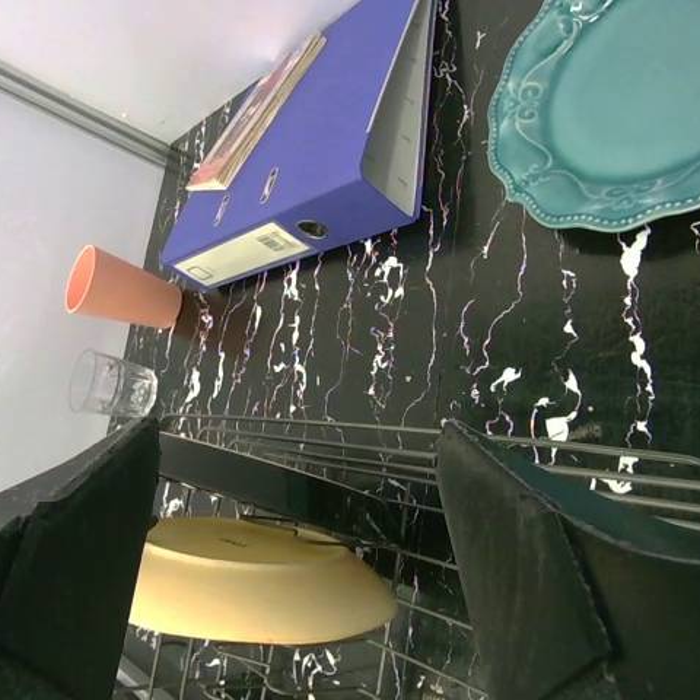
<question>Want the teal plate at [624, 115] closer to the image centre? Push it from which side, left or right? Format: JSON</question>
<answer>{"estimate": "right"}</answer>
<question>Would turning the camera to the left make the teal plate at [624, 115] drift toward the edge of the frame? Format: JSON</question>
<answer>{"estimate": "yes"}</answer>
